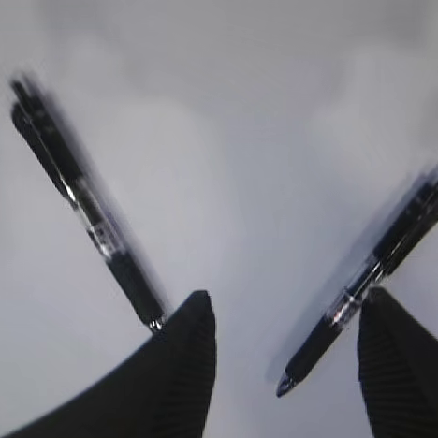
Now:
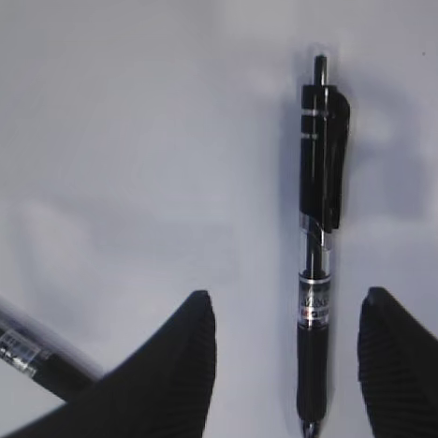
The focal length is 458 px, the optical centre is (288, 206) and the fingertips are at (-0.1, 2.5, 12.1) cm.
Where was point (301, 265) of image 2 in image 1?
[350, 283]
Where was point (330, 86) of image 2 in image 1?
out of view
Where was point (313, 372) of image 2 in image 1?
[315, 352]
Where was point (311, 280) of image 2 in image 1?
[352, 297]
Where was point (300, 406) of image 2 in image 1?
[289, 368]
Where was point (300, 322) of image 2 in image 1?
[326, 317]
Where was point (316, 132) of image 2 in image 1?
[417, 215]
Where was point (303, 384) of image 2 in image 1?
[303, 356]
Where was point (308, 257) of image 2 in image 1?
[359, 281]
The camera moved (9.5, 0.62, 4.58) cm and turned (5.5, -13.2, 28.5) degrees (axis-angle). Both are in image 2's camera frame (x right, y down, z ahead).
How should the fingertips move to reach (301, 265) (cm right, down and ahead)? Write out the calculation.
In image 1: (350, 283)
Lens distortion: small
Without the rotation = (350, 283) rotated by (-5.5, 13.2, -28.5) degrees = (505, 264)
Disparity in x = 505 - 301 = 204 px
Pixels from centre = 505 - 288 = 217 px
Depth = (focal length × move right - pixels from centre × move ahead) / disparity = (458 × 9.5 - 217 × 4.58) / 204 = (4351 - 993.86) / 204 = 3357.14 / 204 = 16.5 cm
Right of the camera = (x - centre x) × depth / focal length = (301 - 288) × 16.5 / 458 = 0.5 cm
Down from the camera = (y - centre y) × depth / focal length = (265 - 206) × 16.5 / 458 = 2.1 cm
Offset = (right, down, depth) - fingertips = (0.5, 2.1, 16.5) - (-0.1, 2.5, 12.1) = (0.6, -0.4, 4.4) cm
Would the fingertips close on that exact spot? no
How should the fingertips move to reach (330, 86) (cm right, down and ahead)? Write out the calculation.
In image 1: out of view, so can't triangulate
Depth by eye ≈ 14.8 cm
Right of the camera = (x - centre x) × depth / focal length = (330 - 288) × 14.8 / 458 = 1.4 cm
Down from the camera = (y - centre y) × depth / focal length = (86 - 206) × 14.8 / 458 = -3.9 cm
Offset = (right, down, depth) - fingertips = (1.4, -3.9, 14.8) - (-0.1, 2.5, 12.1) = (1.5, -6.4, 2.7) cm
Would the fingertips close on that exact spot? no
